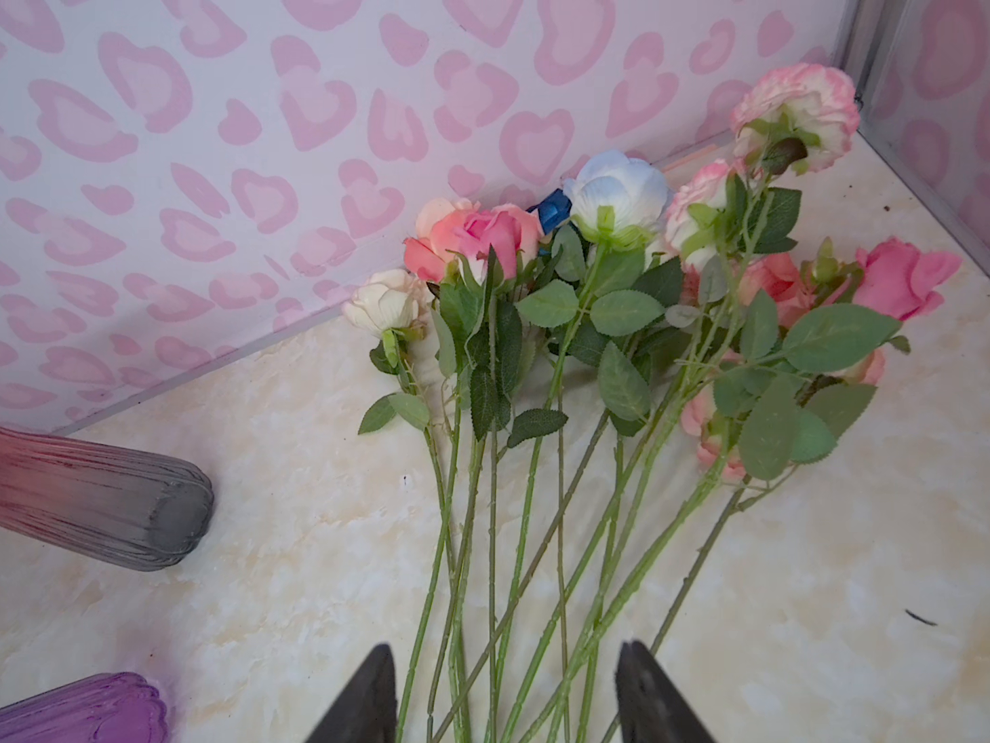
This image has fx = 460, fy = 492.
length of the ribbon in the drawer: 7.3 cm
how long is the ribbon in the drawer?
the ribbon in the drawer is 7.3 cm long.
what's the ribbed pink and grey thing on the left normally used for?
it looks like a vase, which is normally used for holding flowers.
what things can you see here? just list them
artificial flowers, two ribbed vases, gripper fingers, patterned wall
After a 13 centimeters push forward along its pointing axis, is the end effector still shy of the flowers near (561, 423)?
Yes.
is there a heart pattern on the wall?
yes, the wall has pink hearts on it.
